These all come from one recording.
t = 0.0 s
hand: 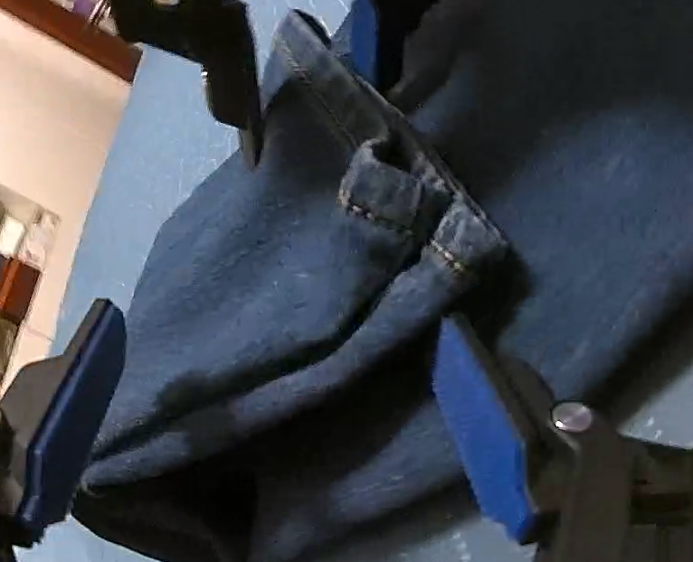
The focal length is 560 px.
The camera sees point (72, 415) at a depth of 0.3 ft.
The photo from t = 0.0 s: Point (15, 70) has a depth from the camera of 6.6 ft.
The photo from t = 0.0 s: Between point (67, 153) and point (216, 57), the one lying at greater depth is point (67, 153).
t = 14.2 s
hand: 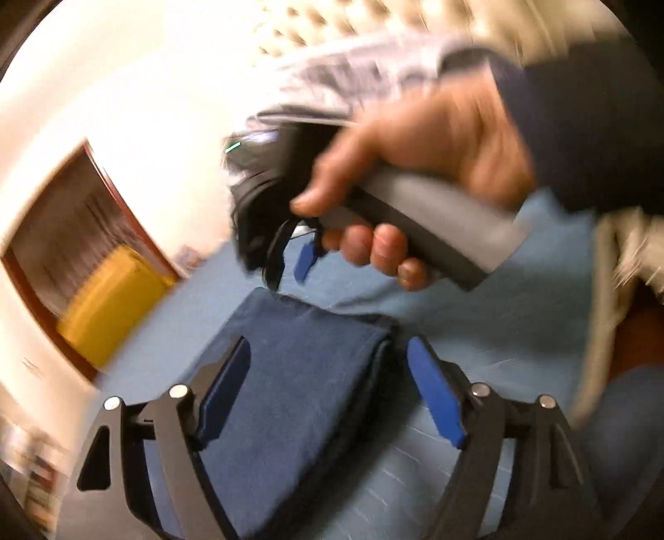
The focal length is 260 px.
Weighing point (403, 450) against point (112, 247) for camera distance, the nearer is point (403, 450).
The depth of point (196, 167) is 6.4 ft.
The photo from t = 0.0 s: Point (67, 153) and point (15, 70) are 1.6 ft apart.
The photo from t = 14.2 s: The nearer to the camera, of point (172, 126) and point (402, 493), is point (402, 493).
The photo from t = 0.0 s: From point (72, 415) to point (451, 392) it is 0.2 ft.
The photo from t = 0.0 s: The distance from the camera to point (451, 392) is 0.3 ft.
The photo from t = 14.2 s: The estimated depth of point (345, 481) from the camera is 0.4 ft.
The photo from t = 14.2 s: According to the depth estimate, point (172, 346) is 1.7 ft from the camera.
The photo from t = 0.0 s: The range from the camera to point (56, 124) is 6.7 ft.
